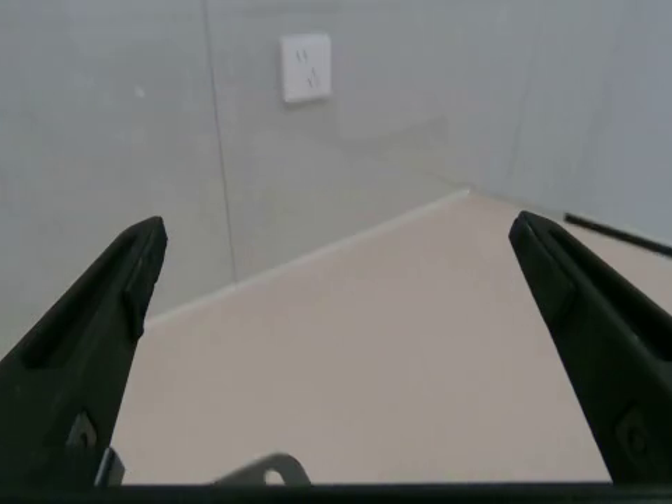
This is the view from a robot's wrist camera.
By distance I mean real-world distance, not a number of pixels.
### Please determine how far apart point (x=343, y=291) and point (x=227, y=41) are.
41.2 cm

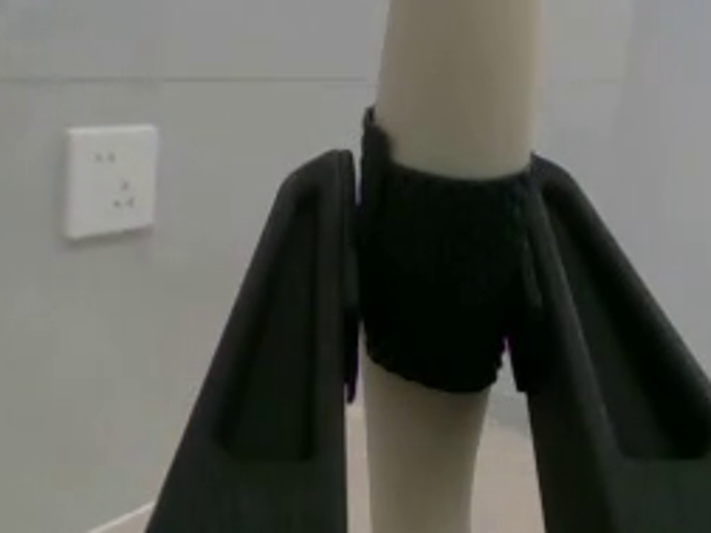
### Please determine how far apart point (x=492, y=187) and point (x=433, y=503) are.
4.7 cm

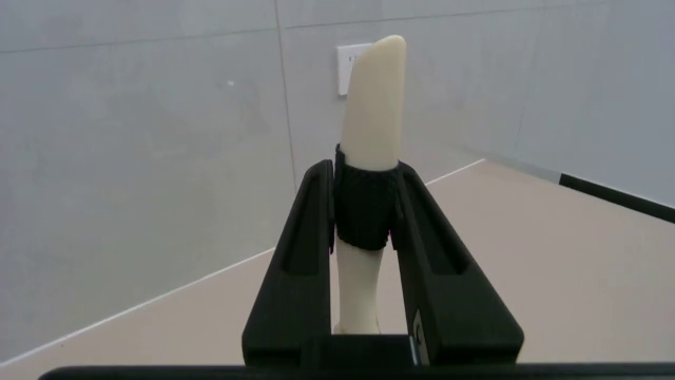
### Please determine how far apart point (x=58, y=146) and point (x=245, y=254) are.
34.0 cm

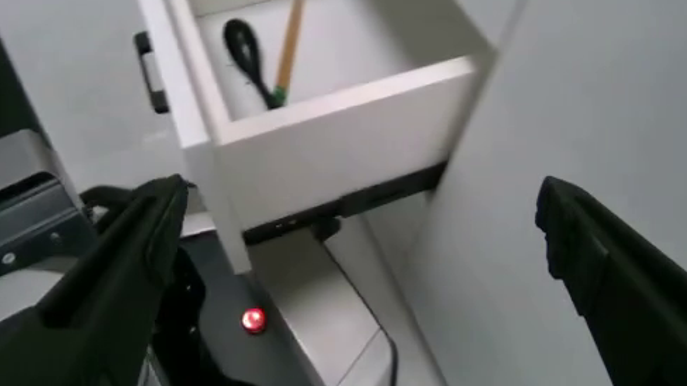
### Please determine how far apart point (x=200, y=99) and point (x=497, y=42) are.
19.7 cm

